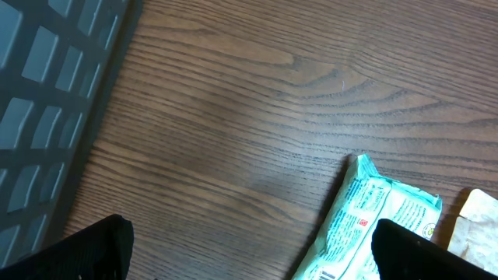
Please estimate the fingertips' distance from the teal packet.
0.127 metres
